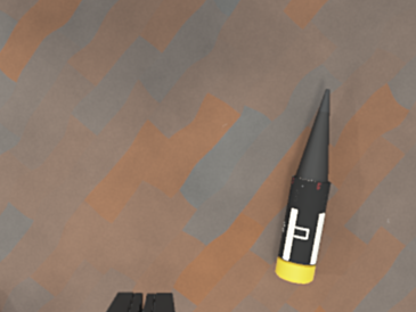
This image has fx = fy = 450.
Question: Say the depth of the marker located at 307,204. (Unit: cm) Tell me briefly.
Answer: Close to 21.0 centimetres.

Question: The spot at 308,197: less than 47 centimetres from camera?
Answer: Yes

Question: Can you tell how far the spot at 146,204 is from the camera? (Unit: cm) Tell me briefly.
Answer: About 22.5 centimetres.

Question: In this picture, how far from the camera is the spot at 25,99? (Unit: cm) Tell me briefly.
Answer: Around 21.9 centimetres.

